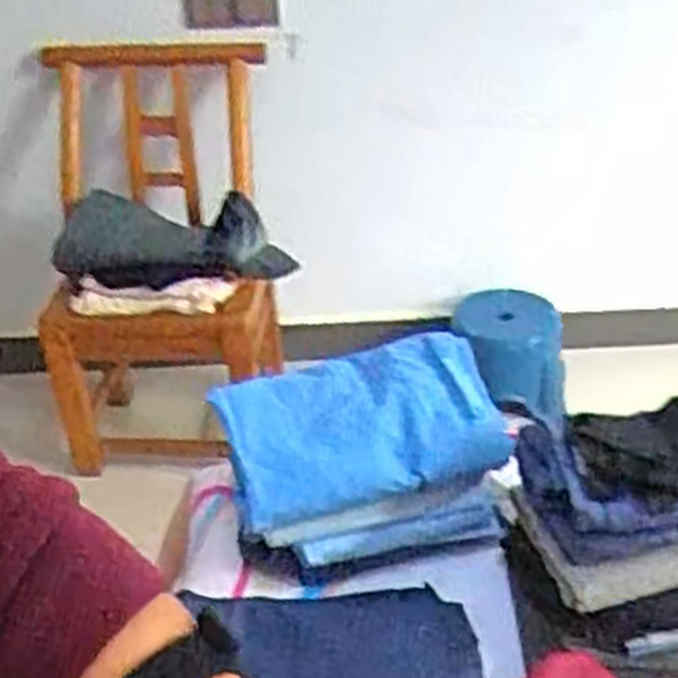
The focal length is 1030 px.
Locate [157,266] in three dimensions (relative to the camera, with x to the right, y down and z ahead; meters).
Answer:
(-0.303, -0.120, 1.758)

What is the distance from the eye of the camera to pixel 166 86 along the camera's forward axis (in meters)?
1.714

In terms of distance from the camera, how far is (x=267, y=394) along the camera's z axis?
108.3 cm

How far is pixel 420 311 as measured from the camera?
6.763ft

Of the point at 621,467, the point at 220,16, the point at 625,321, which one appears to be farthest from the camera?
the point at 625,321

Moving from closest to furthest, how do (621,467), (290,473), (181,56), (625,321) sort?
(621,467) → (290,473) → (181,56) → (625,321)

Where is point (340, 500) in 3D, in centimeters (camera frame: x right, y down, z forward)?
(0.1, 15.9, 100.5)

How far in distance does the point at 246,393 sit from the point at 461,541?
272 millimetres

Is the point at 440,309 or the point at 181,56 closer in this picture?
the point at 181,56

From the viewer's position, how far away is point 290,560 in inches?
41.30

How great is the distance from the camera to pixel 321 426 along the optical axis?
105.2cm

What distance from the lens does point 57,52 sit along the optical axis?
1756 millimetres

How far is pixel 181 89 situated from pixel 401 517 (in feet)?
3.032

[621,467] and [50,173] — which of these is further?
[50,173]

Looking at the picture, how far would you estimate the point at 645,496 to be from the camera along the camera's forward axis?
866 mm

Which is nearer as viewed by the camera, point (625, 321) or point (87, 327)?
point (87, 327)

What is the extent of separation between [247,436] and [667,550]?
0.422 metres

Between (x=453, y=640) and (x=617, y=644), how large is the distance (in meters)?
0.153

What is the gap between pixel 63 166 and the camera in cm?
180.0

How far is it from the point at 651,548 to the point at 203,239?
3.505 feet

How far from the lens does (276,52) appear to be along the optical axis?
73.28 inches

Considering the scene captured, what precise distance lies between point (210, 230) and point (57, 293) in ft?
0.920

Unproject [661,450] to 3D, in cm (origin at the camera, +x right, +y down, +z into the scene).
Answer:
(28.5, 9.9, 90.4)
